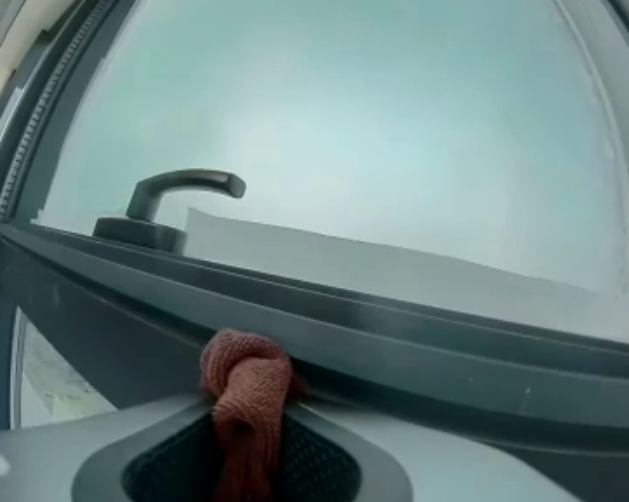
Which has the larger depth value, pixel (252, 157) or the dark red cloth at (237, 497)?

pixel (252, 157)

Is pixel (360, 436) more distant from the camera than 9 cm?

no

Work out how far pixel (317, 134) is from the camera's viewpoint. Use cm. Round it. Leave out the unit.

20

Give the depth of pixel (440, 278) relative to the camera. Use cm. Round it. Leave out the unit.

16

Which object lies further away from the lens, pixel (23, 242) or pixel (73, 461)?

pixel (23, 242)

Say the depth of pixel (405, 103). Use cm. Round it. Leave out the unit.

19

